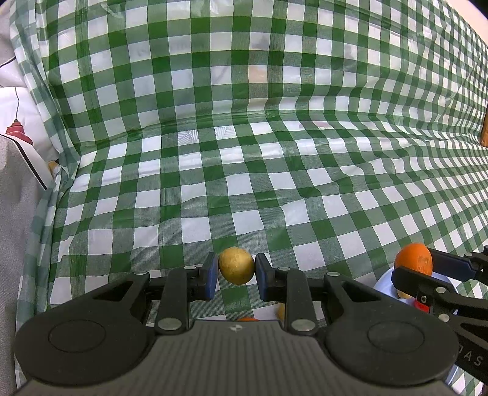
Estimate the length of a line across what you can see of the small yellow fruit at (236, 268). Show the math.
Real span ~ 2.4 cm
Edges: (236, 247), (236, 285)
Span in pixels = 285 - 247 = 38 px
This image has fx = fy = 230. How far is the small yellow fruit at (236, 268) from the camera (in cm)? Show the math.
Depth = focal length * real span / span in pixels = 230 * 2.4 / 38 = 14.5 cm
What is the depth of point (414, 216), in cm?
27.9
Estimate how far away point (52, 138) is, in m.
0.245
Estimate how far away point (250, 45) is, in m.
0.288
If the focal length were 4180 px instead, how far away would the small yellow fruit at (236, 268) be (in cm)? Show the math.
Depth = focal length * real span / span in pixels = 4180 * 2.4 / 38 = 264.0 cm
